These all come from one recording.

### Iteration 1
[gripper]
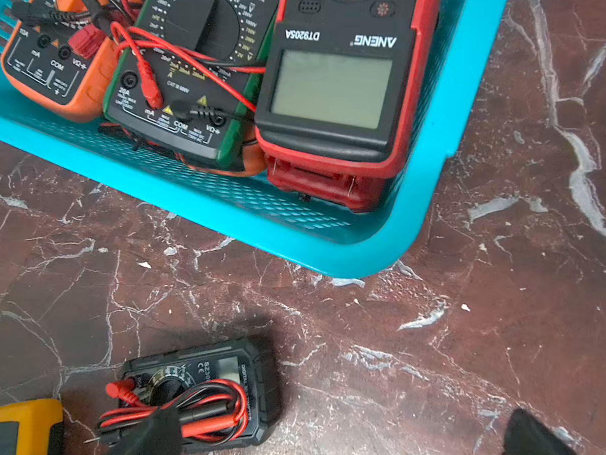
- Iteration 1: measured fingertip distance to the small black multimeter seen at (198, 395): 16.9 cm

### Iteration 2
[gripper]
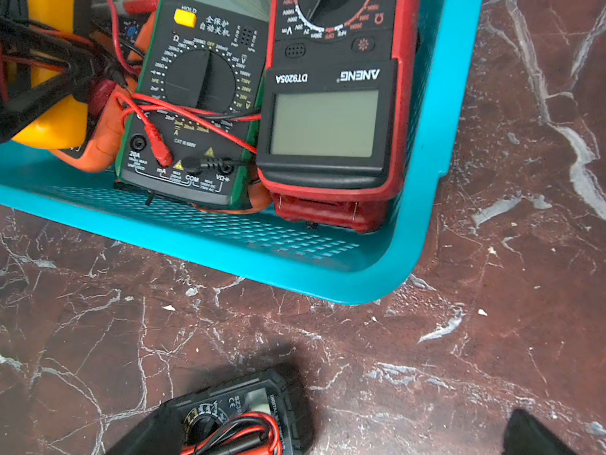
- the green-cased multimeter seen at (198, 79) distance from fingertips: 20.7 cm
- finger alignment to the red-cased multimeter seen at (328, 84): left by 0.6 cm; up by 7.4 cm
